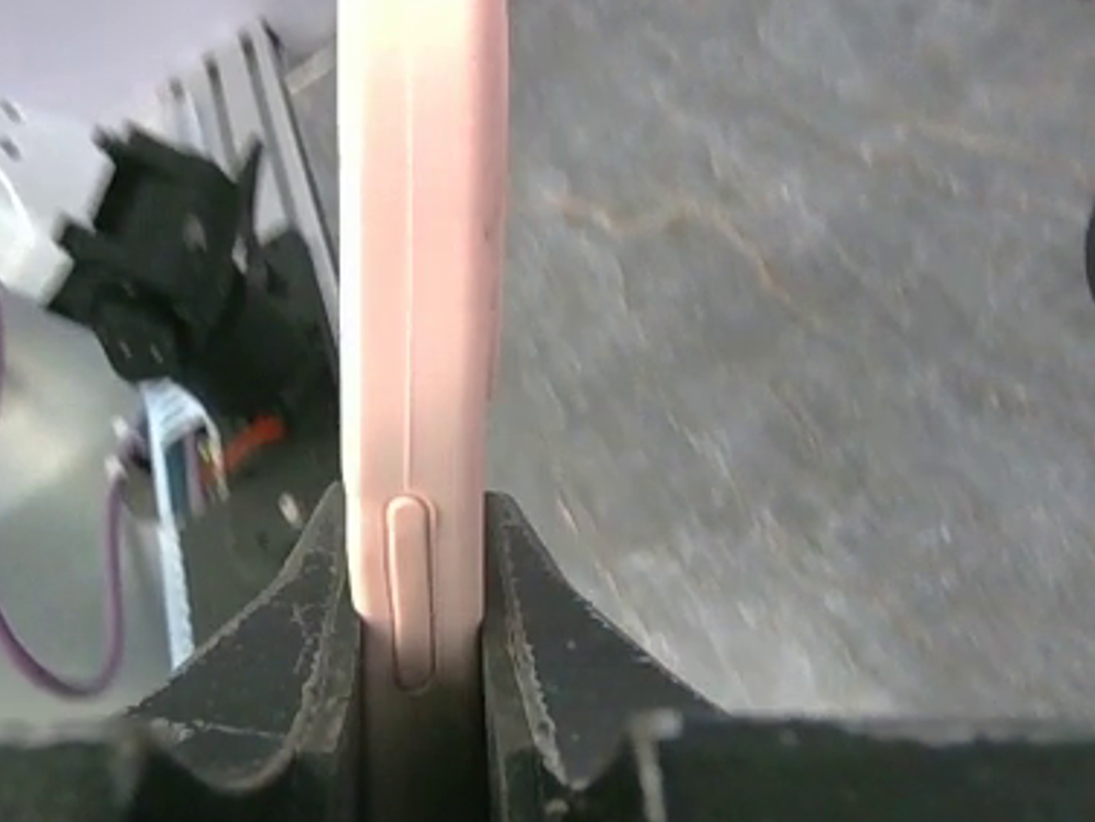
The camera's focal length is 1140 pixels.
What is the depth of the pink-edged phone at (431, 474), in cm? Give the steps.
True size ≈ 1.1 cm
Opposite edges: (344, 474), (483, 474)
Size in pixels = 483 − 344 = 139 px
Depth = focal length × true size / size in pixels = 1140 × 1.1 / 139 = 9.0 cm
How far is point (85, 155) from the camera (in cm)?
46.1
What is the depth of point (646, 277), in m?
0.498
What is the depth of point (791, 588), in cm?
39.4
